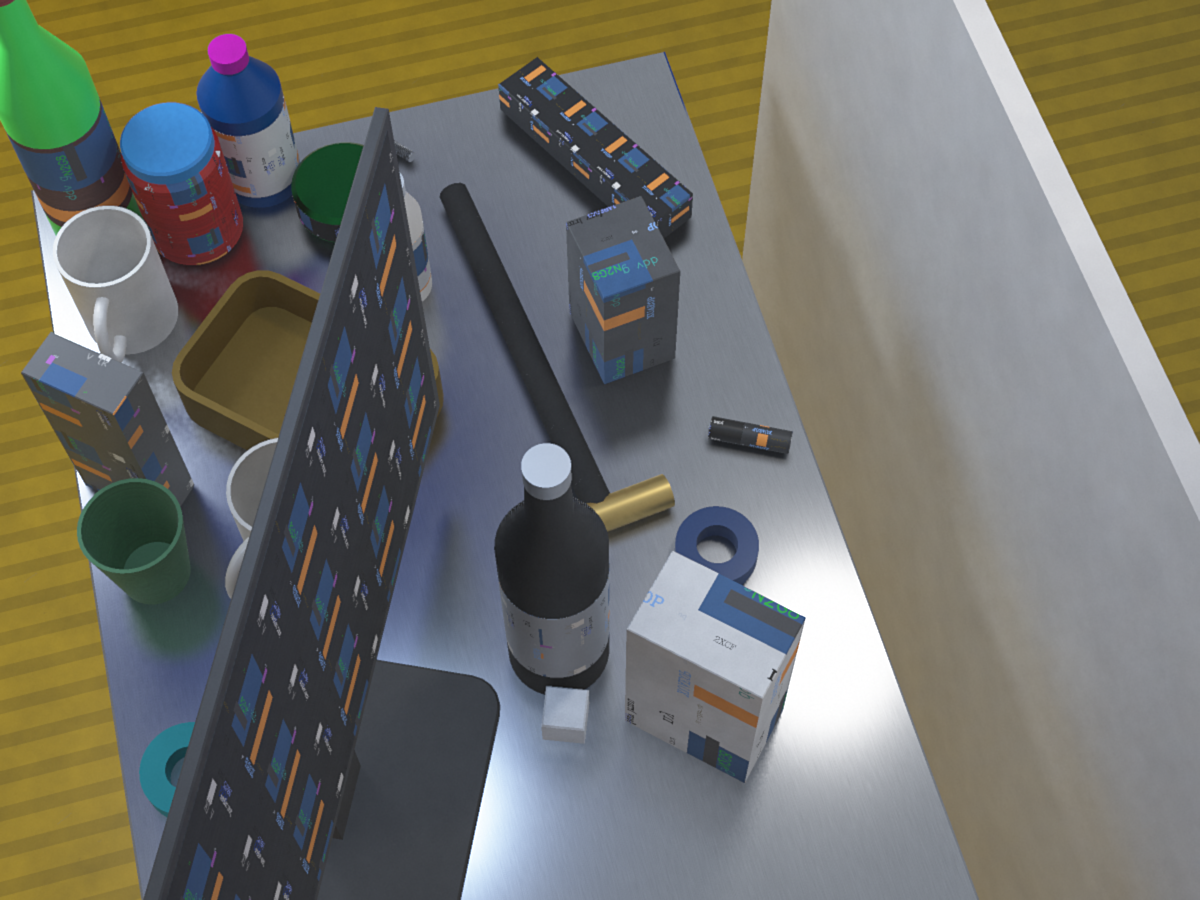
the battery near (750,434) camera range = 1.43 m.
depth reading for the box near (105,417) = 1.27 m.
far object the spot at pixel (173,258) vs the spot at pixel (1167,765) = The spot at pixel (173,258).
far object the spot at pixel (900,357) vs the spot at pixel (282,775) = The spot at pixel (900,357).
